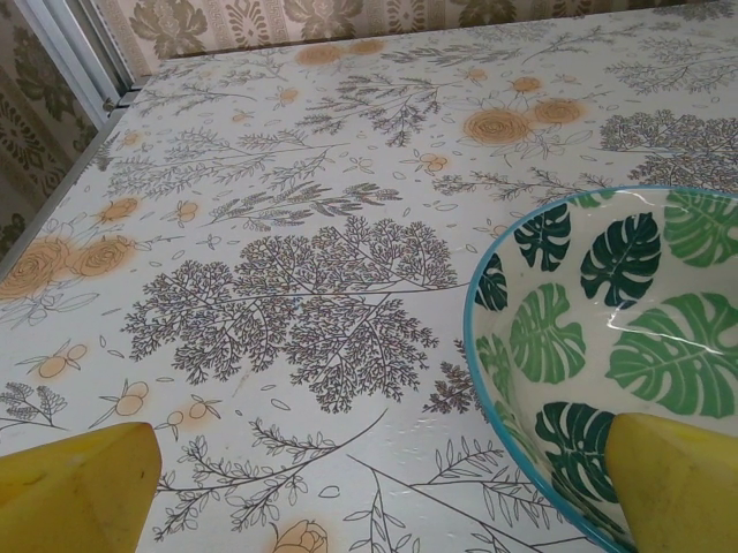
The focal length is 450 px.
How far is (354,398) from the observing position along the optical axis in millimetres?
173

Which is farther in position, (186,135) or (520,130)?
(186,135)

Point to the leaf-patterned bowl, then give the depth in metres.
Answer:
(612, 345), 0.163 metres

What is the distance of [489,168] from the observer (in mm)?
254

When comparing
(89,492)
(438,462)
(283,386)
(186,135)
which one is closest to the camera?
(89,492)

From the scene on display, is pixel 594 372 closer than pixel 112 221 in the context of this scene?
Yes

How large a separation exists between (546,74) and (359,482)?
0.976 ft

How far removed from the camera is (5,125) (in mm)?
336

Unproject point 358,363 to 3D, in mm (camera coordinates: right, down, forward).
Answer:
(-6, 35, 183)

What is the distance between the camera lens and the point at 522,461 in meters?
0.10

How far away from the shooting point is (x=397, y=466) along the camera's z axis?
0.509 feet

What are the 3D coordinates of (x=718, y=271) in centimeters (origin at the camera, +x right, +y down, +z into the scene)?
(11.8, -0.2, 15.1)

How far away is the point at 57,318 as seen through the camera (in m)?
0.22

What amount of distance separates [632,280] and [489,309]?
0.07m

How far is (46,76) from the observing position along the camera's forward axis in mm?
377

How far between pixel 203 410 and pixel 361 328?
0.234 ft

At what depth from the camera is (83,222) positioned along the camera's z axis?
10.42 inches

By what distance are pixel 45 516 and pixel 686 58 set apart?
15.94 inches
